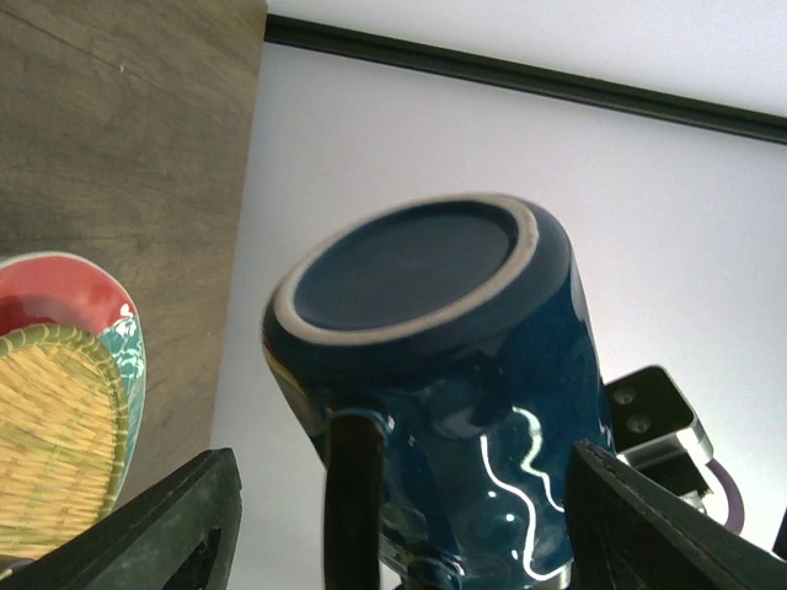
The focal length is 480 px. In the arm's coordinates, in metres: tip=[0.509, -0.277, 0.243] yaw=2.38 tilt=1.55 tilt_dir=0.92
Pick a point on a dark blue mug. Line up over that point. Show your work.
Dark blue mug: pixel (431, 350)
Where the gripper would land: (370, 470)
Error right in the picture ≈ 0.022 m
Error up in the picture ≈ -0.010 m, ignoring height (the point only appears above the landing spot because of the viewpoint)
Picture right, in the arm's axes = (cos(yaw), sin(yaw)) = (cos(2.38), sin(2.38)) = (-0.724, 0.690)
Picture up, in the arm's axes = (-sin(yaw), cos(yaw)) = (-0.690, -0.724)
Move = error right * picture right + error up * picture up = 0.022 * (-0.724, 0.690) + (-0.010) * (-0.690, -0.724) = (-0.009, 0.022) m
New position = tip + move = (0.509, -0.277) + (-0.009, 0.022) = (0.500, -0.255) m
Length of the move = sqrt((-0.009)^2 + 0.022^2) = 0.024 m
Lined up already (within 0.02 m)? 0.024 >= 0.02, so no
